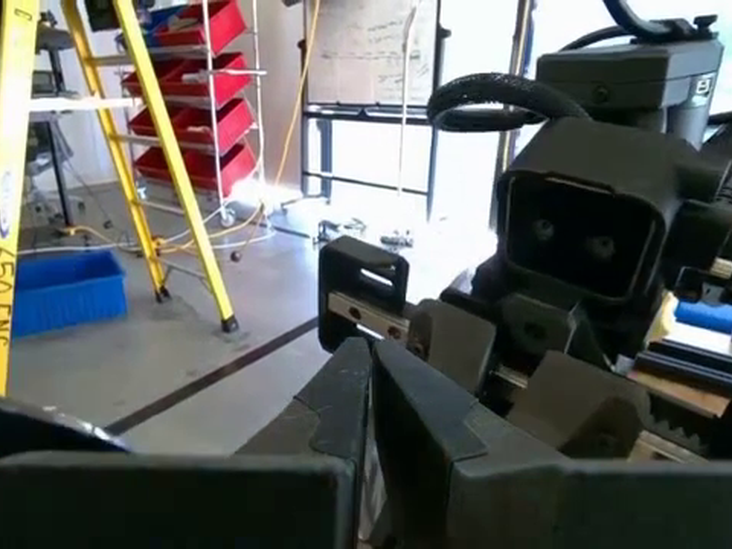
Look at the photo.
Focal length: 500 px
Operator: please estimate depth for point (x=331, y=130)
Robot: That's 3634 mm.
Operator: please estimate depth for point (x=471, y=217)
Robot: That's 3379 mm.
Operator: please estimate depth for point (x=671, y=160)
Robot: That's 143 mm.
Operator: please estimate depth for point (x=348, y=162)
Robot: That's 3669 mm.
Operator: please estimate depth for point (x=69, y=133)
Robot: That's 3329 mm.
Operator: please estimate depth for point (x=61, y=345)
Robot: That's 1920 mm.
